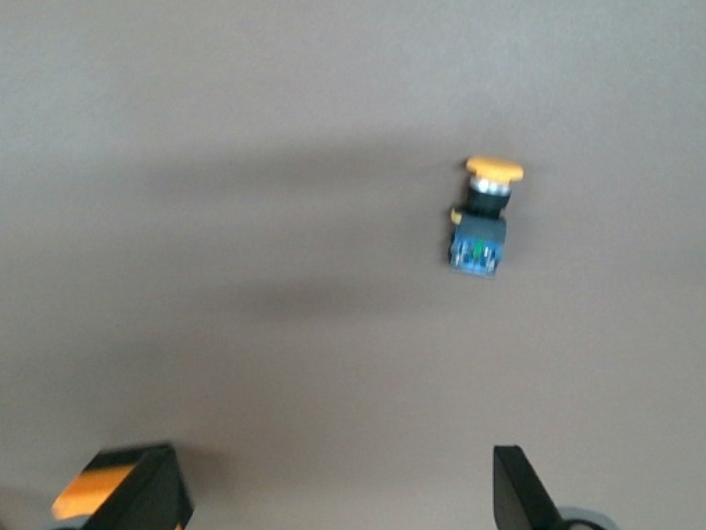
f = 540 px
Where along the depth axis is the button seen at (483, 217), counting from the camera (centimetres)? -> The camera is 37.6 cm from the button seen at (483, 217).
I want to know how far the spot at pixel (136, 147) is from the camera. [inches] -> Roughly 15.9 in.
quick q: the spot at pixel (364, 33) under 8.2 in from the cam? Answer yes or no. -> No.
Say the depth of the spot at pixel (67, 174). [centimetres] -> It's 41.4 cm away.
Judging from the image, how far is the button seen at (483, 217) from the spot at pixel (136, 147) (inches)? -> I'd say 10.2 in.
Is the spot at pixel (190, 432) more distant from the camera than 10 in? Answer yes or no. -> Yes.
